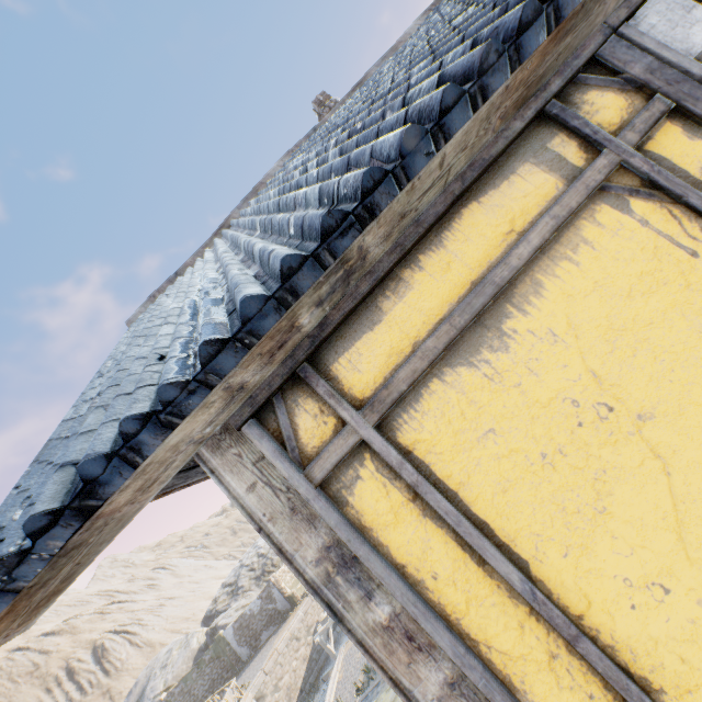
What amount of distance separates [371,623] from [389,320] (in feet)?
4.42

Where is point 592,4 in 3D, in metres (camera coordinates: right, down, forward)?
(0.94, -1.34, 1.36)

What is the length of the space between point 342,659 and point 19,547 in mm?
17910

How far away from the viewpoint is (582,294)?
1609 mm

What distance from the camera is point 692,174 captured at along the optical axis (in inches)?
63.9

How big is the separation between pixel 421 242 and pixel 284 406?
1055mm

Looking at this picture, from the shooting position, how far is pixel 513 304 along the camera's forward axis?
1.64 meters

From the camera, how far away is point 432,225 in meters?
1.71

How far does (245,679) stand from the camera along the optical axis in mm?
25125

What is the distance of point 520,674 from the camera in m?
1.42

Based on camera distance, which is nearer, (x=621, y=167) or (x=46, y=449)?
(x=621, y=167)

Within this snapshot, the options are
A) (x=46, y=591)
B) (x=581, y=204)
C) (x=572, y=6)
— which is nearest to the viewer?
(x=572, y=6)

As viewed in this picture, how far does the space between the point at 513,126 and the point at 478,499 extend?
1781mm

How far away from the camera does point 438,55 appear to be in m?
1.73

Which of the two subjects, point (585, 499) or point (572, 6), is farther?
point (585, 499)

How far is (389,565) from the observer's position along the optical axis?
154 cm

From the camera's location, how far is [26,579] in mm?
1172

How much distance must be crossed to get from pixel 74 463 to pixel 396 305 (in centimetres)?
146

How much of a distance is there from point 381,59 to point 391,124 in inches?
199

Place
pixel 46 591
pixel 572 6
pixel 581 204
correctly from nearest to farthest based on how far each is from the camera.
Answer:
pixel 572 6 < pixel 46 591 < pixel 581 204

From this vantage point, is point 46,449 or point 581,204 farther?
point 46,449

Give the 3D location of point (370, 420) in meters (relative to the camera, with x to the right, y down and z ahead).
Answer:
(0.09, 0.32, 1.62)

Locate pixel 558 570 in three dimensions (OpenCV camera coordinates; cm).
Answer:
(86, 91, 146)
